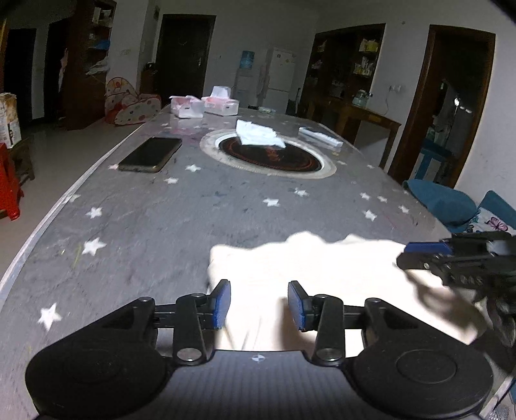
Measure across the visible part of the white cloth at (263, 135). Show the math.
True size ≈ 12.8 cm
Opposite edges: (235, 131), (282, 139)
Apparent size = √((282 − 235)² + (139 − 131)²) = 48 px
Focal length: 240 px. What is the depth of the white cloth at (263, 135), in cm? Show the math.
Distance from the camera = focal length × true size / apparent size = 240 × 12.8 / 48 = 64.0 cm
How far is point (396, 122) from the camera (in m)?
2.101
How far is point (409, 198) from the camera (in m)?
0.491
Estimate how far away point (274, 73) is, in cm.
382.4
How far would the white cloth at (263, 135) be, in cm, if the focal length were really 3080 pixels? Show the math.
Distance from the camera = focal length × true size / apparent size = 3080 × 12.8 / 48 = 821.3 cm
